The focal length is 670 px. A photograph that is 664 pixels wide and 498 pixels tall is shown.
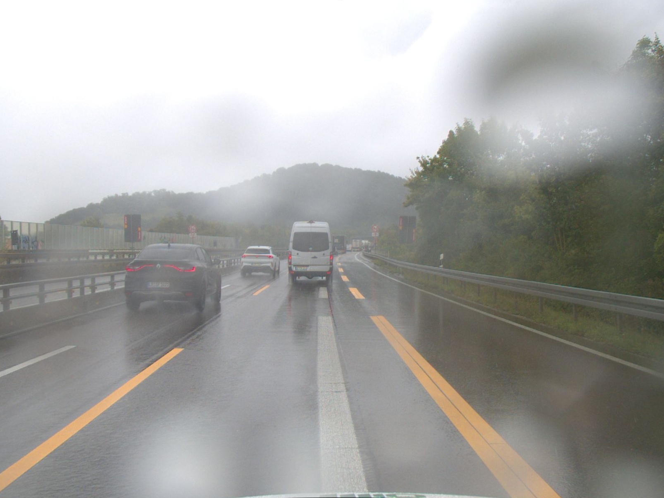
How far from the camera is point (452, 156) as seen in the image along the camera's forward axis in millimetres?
44961

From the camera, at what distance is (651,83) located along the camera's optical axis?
1845 cm

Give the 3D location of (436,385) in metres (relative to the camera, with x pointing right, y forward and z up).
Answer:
(1.16, 7.44, -1.44)

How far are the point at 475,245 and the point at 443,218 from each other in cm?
635

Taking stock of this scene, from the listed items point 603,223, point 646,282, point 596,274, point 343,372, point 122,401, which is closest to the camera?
point 122,401

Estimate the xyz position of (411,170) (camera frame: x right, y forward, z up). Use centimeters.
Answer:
(659, 5547, 617)

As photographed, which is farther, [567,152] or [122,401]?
[567,152]

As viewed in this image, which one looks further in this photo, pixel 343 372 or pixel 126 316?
pixel 126 316

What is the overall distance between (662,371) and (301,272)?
2087 cm

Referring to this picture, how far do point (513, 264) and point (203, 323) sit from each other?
1833 cm

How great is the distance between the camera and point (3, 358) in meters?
10.2

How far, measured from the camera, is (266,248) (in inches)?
1367

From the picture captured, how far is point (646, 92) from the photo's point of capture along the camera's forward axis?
18.4 metres

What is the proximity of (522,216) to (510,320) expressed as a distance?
15453 mm

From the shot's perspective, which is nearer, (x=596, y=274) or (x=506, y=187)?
(x=596, y=274)

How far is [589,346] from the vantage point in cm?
1247

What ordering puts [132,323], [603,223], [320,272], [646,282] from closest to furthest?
[132,323], [646,282], [603,223], [320,272]

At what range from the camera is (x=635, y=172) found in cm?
1894

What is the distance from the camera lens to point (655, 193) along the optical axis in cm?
1708

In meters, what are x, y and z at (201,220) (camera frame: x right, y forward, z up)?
(-13.08, 67.33, 2.67)

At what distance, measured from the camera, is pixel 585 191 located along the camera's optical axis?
85.2 feet

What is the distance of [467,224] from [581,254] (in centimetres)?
1823

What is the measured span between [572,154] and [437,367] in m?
14.9
